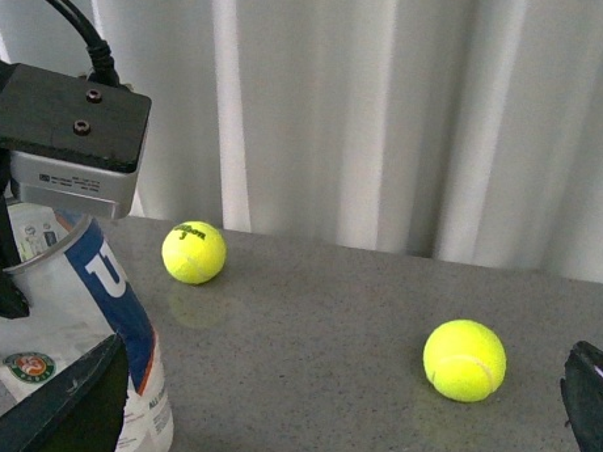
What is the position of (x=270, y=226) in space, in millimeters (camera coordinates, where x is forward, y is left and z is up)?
(692, 41, 0)

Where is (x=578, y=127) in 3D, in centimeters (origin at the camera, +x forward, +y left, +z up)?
(55.8, -29.5, 10.5)

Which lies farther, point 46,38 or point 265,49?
point 46,38

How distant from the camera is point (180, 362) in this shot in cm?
48.4

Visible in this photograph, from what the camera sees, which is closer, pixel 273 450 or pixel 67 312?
pixel 67 312

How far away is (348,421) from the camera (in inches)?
16.94

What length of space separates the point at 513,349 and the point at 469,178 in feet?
0.629

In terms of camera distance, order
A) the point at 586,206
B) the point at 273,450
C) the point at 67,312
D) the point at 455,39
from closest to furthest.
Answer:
the point at 67,312 → the point at 273,450 → the point at 455,39 → the point at 586,206

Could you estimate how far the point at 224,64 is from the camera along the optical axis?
57.3 cm

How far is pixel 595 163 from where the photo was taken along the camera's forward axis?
57.4 cm

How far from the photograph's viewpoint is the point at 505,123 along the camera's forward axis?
1.784 feet

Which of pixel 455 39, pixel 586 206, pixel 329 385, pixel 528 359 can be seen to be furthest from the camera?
pixel 586 206

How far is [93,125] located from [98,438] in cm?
12.7

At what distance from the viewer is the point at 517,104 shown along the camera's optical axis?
53.4cm

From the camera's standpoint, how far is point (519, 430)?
427 millimetres

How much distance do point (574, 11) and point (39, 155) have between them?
0.504 meters

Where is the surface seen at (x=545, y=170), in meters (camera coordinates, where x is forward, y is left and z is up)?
(0.584, -0.272, 0.061)

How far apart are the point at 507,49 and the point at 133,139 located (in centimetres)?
43.9

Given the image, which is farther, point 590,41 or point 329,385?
point 590,41

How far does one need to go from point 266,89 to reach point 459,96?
0.697 feet

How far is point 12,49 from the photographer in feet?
1.985

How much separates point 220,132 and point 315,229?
182 millimetres

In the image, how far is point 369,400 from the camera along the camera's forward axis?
45.0 cm
